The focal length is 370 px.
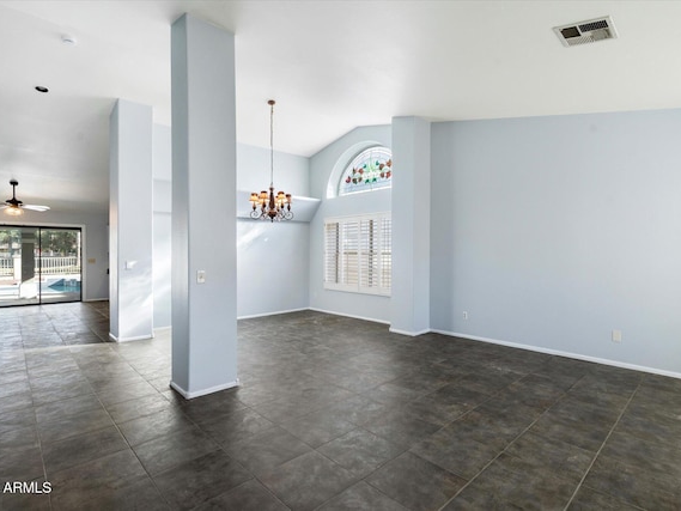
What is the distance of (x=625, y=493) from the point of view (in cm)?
210

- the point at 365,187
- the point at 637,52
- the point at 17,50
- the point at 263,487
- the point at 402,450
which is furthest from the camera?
the point at 365,187

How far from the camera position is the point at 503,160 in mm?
5309

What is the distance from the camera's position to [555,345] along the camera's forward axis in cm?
485

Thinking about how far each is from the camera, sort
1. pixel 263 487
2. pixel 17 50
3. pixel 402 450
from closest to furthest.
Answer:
pixel 263 487
pixel 402 450
pixel 17 50

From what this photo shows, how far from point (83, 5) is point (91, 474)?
3705 millimetres

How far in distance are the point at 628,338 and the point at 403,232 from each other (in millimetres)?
3212

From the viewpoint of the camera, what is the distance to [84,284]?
431 inches

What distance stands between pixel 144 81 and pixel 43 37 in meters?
1.15

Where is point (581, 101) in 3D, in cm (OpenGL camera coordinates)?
(284, 182, -426)

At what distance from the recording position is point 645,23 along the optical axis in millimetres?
2801

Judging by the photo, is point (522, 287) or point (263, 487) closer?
point (263, 487)

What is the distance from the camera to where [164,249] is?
6.36m

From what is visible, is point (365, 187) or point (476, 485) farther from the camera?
point (365, 187)

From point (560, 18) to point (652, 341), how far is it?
3.63 m

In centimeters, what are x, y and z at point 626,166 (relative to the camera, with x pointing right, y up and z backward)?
(339, 105, -427)

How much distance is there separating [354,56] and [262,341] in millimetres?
4042

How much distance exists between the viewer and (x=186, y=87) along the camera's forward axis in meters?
3.47

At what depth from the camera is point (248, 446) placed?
8.47ft

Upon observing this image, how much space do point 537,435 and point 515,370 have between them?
1559 mm

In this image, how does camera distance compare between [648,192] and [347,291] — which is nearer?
[648,192]

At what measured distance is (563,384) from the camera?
3.77m

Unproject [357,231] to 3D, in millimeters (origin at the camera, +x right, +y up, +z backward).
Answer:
(344, 482, -7408)
